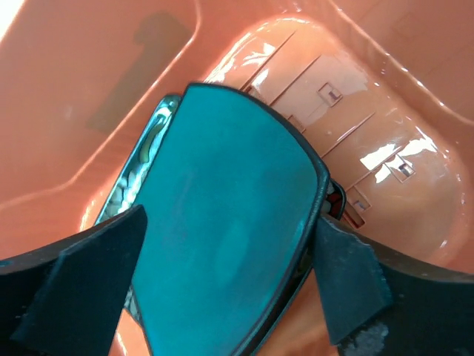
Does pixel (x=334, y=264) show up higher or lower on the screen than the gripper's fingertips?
Lower
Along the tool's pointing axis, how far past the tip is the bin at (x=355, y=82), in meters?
Approx. 0.12 m
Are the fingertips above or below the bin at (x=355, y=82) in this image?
Below
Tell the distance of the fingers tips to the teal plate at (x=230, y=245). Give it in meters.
Approx. 0.04 m
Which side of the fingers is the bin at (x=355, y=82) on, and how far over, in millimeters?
Right by 96 mm
